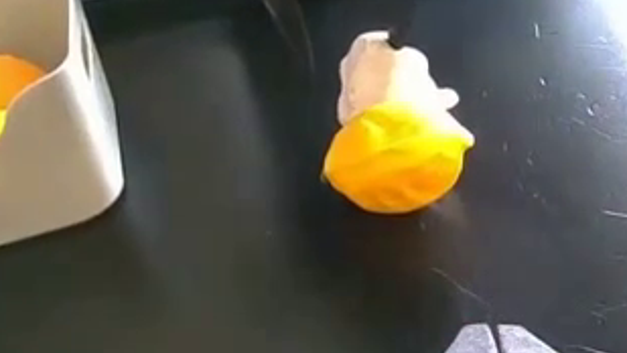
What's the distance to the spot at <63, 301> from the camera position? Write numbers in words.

Thirty-two centimetres.

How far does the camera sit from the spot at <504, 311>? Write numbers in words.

Twenty-seven centimetres.

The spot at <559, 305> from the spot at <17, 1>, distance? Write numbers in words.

Thirty-three centimetres.

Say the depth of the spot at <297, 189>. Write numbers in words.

Thirty-five centimetres.

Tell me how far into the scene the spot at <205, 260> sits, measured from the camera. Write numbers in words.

Thirty-two centimetres.

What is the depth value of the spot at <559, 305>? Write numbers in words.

Twenty-seven centimetres.

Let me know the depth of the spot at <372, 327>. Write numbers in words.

Twenty-eight centimetres.

